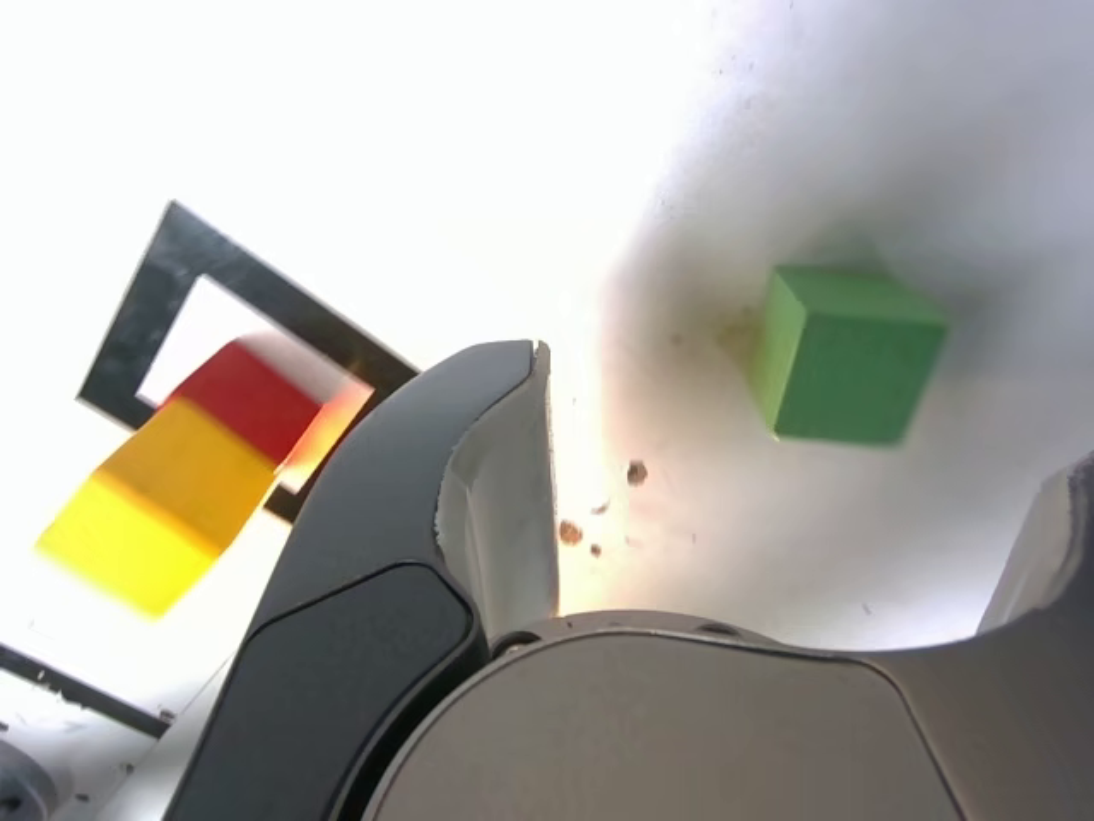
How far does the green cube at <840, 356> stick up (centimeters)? 4 cm
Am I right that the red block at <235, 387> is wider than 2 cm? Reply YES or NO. YES
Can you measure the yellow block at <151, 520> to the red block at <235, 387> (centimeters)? 6 cm
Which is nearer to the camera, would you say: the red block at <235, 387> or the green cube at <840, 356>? the green cube
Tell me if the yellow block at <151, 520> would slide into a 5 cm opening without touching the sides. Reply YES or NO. YES
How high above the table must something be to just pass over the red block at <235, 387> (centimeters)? 3 cm
